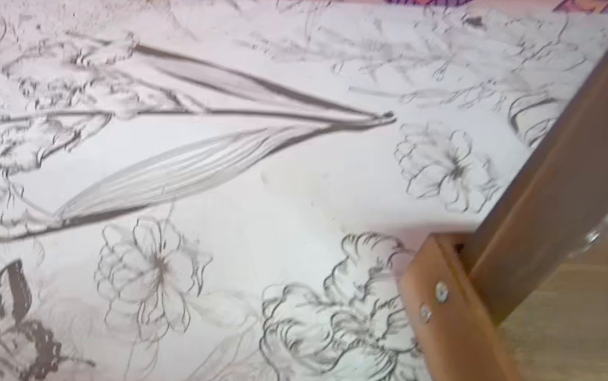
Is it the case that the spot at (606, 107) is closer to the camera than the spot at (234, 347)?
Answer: yes
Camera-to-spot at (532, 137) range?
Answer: Estimated at 13.8 inches.
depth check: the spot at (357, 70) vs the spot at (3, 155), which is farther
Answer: It's the spot at (357, 70).
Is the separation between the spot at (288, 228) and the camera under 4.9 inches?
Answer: no
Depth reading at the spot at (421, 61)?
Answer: 15.2 inches.
